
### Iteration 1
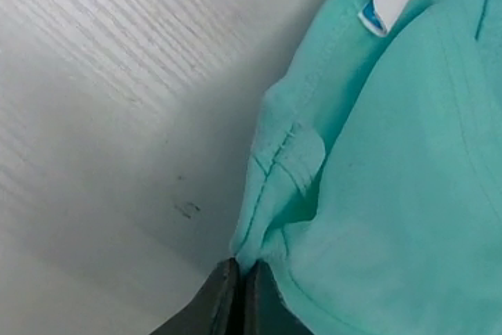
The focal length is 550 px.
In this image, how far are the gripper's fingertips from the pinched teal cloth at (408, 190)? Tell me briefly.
About 100 millimetres from the pinched teal cloth at (408, 190).

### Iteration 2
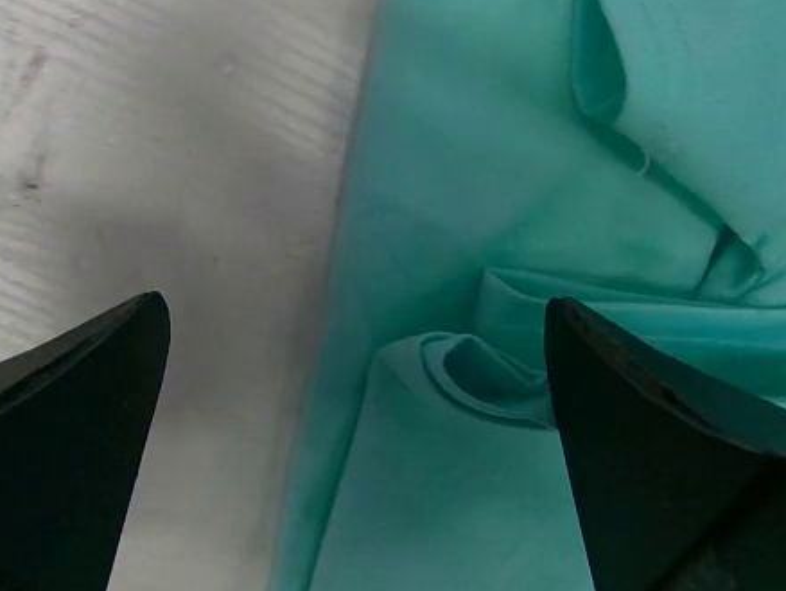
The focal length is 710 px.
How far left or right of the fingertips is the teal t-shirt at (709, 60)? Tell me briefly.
83 millimetres to the right, roughly.
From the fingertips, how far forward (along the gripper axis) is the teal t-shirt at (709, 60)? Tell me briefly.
About 59 millimetres.
